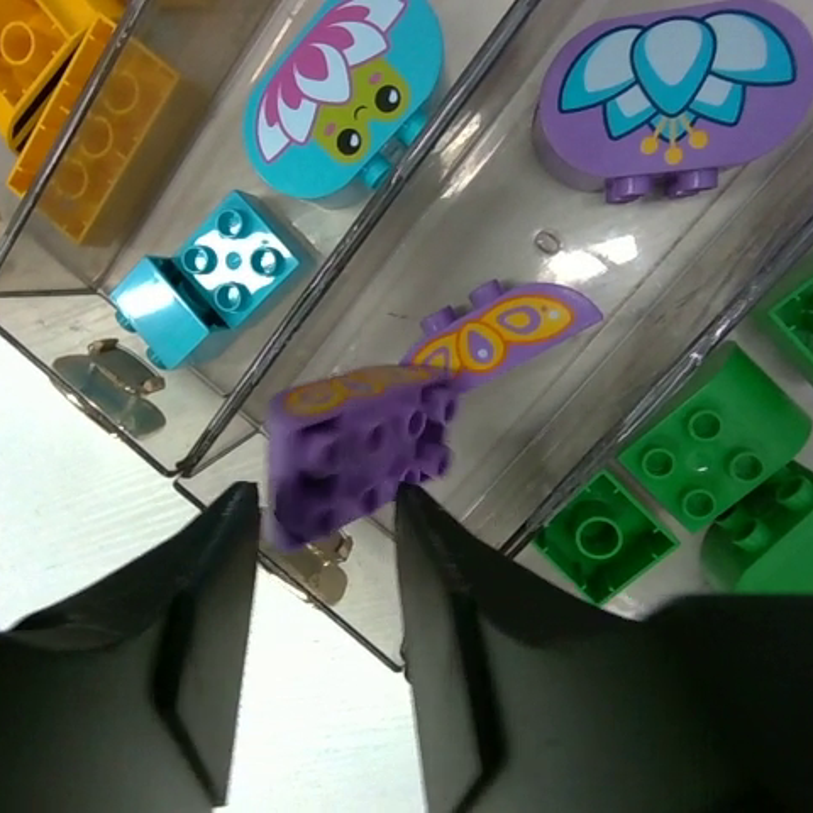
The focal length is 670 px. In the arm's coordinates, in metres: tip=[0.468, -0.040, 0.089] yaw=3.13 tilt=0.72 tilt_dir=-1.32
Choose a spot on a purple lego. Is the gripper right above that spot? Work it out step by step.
Purple lego: at (659, 100)
Where the gripper would land: (324, 497)
Gap right in the picture ≈ 0.074 m
Gap up in the picture ≈ 0.092 m
Picture right, in the arm's axes = (cos(yaw), sin(yaw)) = (cos(3.13), sin(3.13)) = (-1.000, 0.012)
Picture up, in the arm's axes = (-sin(yaw), cos(yaw)) = (-0.012, -1.000)
Move = gap right × picture right + gap up × picture up = 0.074 × (-1.000, 0.012) + 0.092 × (-0.012, -1.000) = (-0.075, -0.091) m
New position = tip + move = (0.468, -0.040) + (-0.075, -0.091) = (0.393, -0.131) m
Length of the move = √((-0.075)² + (-0.091)²) = 0.118 m
Lined up (within 0.02 m)? 0.118 ≥ 0.02, so no
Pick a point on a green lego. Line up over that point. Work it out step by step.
Green lego: at (730, 431)
Where the gripper would land: (324, 497)
Gap right in the picture ≈ 0.101 m
Gap up in the picture ≈ 0.006 m
Picture right, in the arm's axes = (cos(yaw), sin(yaw)) = (cos(3.13), sin(3.13)) = (-1.000, 0.012)
Picture up, in the arm's axes = (-sin(yaw), cos(yaw)) = (-0.012, -1.000)
Move = gap right × picture right + gap up × picture up = 0.101 × (-1.000, 0.012) + 0.006 × (-0.012, -1.000) = (-0.101, -0.005) m
New position = tip + move = (0.468, -0.040) + (-0.101, -0.005) = (0.367, -0.045) m
Length of the move = √((-0.101)² + (-0.005)²) = 0.101 m
Lined up before the move (within 0.02 m)? 0.101 ≥ 0.02, so no
